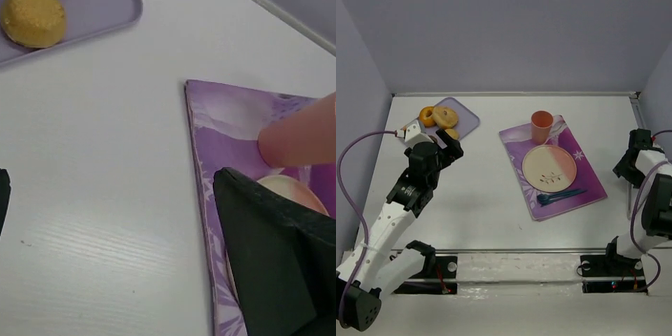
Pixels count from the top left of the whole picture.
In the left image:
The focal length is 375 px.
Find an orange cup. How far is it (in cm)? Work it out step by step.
Position in the image: (319, 129)
Edge pixels: (314, 101), (323, 164)
Span in pixels = sqrt((323 - 314)**2 + (164 - 101)**2) = 64 px
Physical span ~ 7.6 cm
Depth = focal length * physical span / span in pixels = 375 * 7.6 / 64 = 44.5 cm
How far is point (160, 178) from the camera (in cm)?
42.7
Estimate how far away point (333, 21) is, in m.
0.646
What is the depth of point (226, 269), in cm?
42.8
